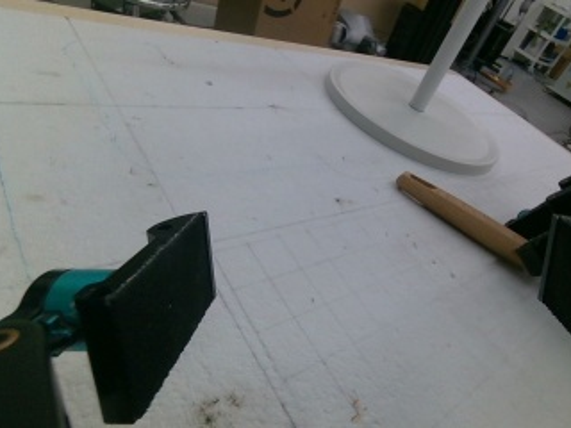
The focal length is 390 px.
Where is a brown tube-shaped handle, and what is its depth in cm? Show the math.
Pixel: (473, 223)
Edge pixels: (399, 176), (515, 249)
Size in the image = sqrt((515 - 399)^2 + (249 - 176)^2) = 137 px
Real size: about 10.1 cm
Depth = focal length * real size / size in the image = 390 * 10.1 / 137 = 28.8 cm
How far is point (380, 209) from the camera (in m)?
0.28
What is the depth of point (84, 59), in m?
0.27
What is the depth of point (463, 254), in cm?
27.6
